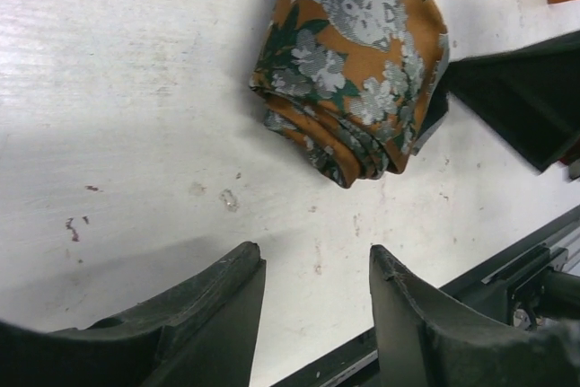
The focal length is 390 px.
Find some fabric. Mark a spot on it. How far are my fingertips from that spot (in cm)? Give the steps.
Where the fingertips would meet: pixel (313, 251), depth ≈ 14.9 cm
Fabric: pixel (352, 65), depth ≈ 14.6 cm
Forward = object depth - fingertip depth = 14.6 - 14.9 = -0.3 cm
Right of the fingertips ≈ 1.5 cm
Down from the fingertips ≈ -7.0 cm
Straight-line distance = sqrt(forward^2 + right^2 + down^2) = sqrt((-0.3)^2 + 1.5^2 + (-7.0)^2) = 7.2 cm
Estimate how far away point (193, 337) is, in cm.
7.5
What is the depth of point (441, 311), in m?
0.082
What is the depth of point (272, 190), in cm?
19.5
